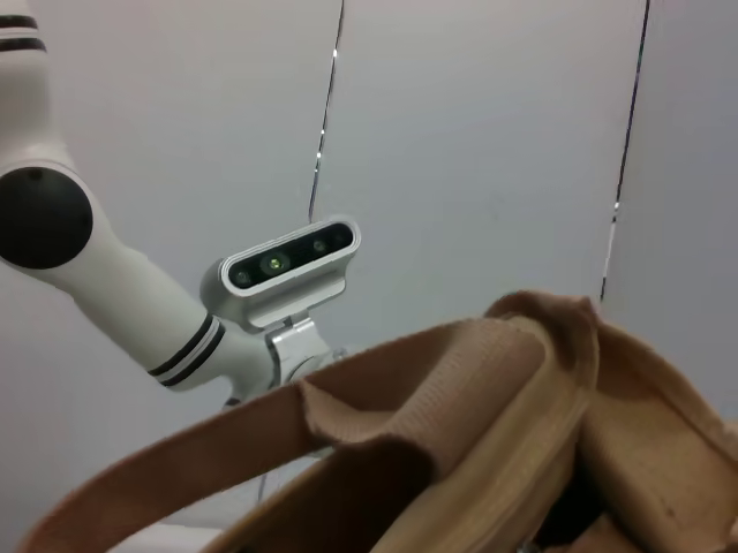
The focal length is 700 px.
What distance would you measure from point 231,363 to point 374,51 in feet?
1.73

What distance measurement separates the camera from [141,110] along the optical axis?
792 millimetres

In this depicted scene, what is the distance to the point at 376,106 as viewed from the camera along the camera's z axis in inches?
33.70

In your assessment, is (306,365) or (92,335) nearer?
(306,365)

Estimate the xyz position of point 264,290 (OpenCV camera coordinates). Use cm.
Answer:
(-5.9, 0.7, 36.3)

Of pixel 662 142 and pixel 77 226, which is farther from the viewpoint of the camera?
pixel 662 142

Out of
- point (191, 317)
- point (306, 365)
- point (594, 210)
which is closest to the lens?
point (306, 365)

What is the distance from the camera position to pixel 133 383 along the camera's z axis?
0.80 m

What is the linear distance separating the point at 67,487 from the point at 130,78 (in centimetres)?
46.3

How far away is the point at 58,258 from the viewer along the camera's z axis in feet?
1.36

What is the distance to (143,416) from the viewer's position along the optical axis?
0.81 m

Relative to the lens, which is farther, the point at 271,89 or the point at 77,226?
the point at 271,89

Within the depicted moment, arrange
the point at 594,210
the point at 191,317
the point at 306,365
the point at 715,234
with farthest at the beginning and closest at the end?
the point at 594,210, the point at 715,234, the point at 191,317, the point at 306,365

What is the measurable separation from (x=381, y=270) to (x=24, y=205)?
0.51m

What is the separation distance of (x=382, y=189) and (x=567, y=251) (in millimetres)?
265

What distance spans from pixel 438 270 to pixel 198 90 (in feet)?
1.18

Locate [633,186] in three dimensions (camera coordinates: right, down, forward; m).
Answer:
(0.334, -0.120, 0.916)

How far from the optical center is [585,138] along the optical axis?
923mm

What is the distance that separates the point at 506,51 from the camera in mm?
892

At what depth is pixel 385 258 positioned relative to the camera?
0.87m

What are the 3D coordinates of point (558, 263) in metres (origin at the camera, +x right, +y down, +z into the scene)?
(0.240, -0.020, 0.923)

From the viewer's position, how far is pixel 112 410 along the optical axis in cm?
79.8

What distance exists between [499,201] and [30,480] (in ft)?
2.11
